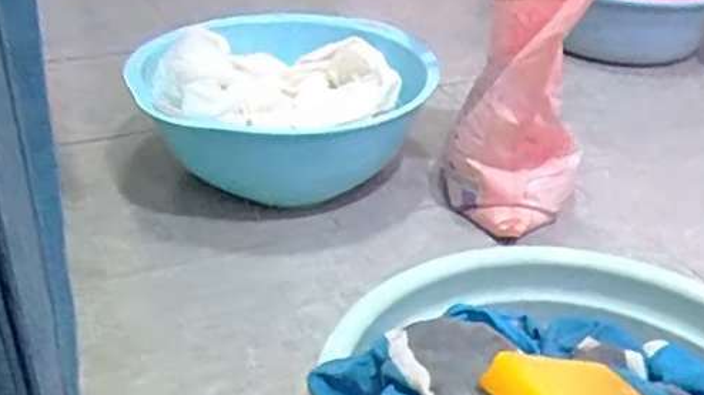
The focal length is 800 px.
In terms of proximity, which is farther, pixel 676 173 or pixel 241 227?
pixel 676 173

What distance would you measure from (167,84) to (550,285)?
553mm

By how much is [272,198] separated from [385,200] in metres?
0.145

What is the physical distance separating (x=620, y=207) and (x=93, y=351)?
588mm

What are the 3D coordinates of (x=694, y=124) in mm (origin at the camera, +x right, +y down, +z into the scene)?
(512, -109, 1204)

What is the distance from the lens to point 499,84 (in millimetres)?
800

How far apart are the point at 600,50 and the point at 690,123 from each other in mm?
177

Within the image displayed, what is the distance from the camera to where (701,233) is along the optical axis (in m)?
0.894

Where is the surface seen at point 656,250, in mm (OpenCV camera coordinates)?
(323, 56, 853)

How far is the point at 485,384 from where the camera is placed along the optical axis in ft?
1.306

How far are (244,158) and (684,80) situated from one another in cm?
84.8

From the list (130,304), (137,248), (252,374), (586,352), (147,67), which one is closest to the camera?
(586,352)

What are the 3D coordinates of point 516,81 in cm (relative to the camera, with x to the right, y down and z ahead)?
(15.9, -11.1, 77.6)

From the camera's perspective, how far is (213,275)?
804 millimetres

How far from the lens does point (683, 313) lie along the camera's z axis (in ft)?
1.904

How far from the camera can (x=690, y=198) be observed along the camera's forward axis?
0.961m

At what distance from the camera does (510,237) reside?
2.808 feet

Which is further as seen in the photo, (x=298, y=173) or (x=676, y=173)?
(x=676, y=173)

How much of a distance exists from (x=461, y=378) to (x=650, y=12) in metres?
1.061

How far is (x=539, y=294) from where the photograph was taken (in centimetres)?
60.5

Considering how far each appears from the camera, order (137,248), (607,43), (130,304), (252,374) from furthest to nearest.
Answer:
1. (607,43)
2. (137,248)
3. (130,304)
4. (252,374)

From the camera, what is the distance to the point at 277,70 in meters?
1.030

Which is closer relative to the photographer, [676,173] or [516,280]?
[516,280]
